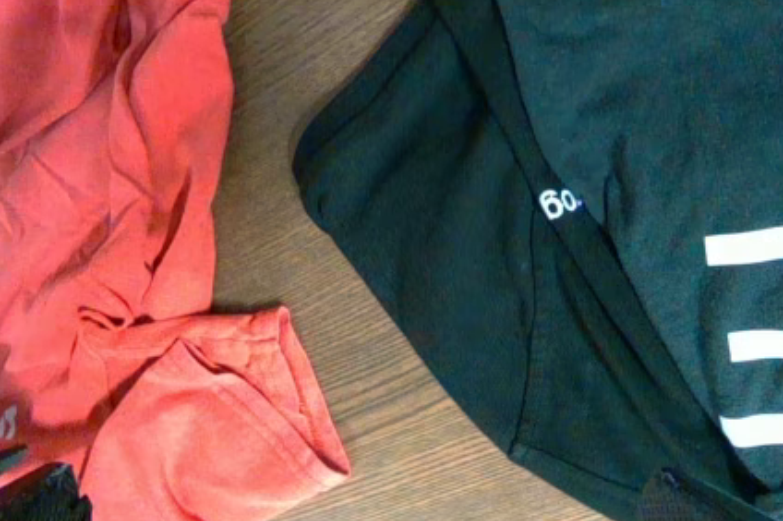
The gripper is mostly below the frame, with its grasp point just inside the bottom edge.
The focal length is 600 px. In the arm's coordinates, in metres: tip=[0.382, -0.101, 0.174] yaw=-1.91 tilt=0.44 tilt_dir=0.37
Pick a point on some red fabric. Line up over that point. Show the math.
Red fabric: pixel (10, 331)
Spot straight below the gripper: (479, 323)
Error right in the picture ≈ -0.247 m
Error up in the picture ≈ -0.017 m
Picture right, in the arm's axes = (cos(yaw), sin(yaw)) = (cos(-1.91), sin(-1.91)) = (-0.333, -0.943)
Picture up, in the arm's axes = (-sin(yaw), cos(yaw)) = (0.943, -0.333)
Move = error right × picture right + error up × picture up = -0.247 × (-0.333, -0.943) + (-0.017) × (0.943, -0.333) = (0.066, 0.239) m
Goal = tip + move = (0.382, -0.101) + (0.066, 0.239) = (0.448, 0.138) m
Distance to move = √(0.066² + 0.239²) = 0.248 m
Already lined up (within 0.02 m)? 0.248 ≥ 0.02, so no
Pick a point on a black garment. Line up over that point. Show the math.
Black garment: pixel (704, 91)
Spot straight below the gripper: (479, 323)
Error right in the picture ≈ 0.080 m
Error up in the picture ≈ 0.092 m
Picture right, in the arm's axes = (cos(yaw), sin(yaw)) = (cos(-1.91), sin(-1.91)) = (-0.333, -0.943)
Picture up, in the arm's axes = (-sin(yaw), cos(yaw)) = (0.943, -0.333)
Move = error right × picture right + error up × picture up = 0.080 × (-0.333, -0.943) + 0.092 × (0.943, -0.333) = (0.060, -0.106) m
Goal = tip + move = (0.382, -0.101) + (0.060, -0.106) = (0.442, -0.207) m
Distance to move = √(0.060² + (-0.106)²) = 0.122 m
Already lined up (within 0.02 m)? 0.122 ≥ 0.02, so no
